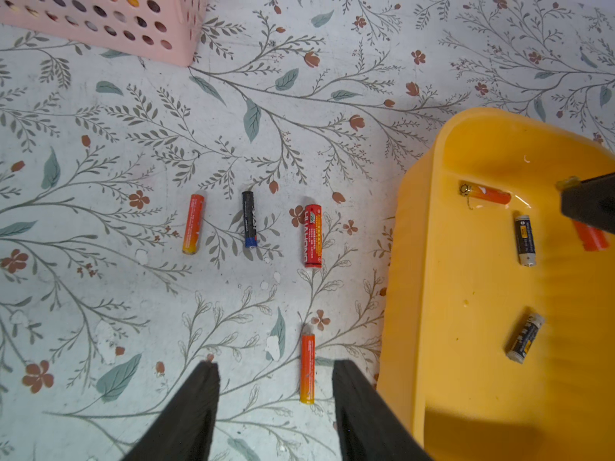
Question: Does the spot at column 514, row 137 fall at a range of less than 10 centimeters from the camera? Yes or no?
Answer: No.

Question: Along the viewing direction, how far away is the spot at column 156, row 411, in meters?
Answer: Roughly 0.165 meters from the viewpoint.

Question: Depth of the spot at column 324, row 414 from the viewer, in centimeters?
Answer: The depth is 18.9 centimeters.

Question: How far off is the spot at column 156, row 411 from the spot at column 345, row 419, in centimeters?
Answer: approx 15.4 centimeters

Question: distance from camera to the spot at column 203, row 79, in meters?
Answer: Its depth is about 0.225 meters.

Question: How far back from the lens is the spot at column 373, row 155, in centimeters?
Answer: Around 24.6 centimeters.

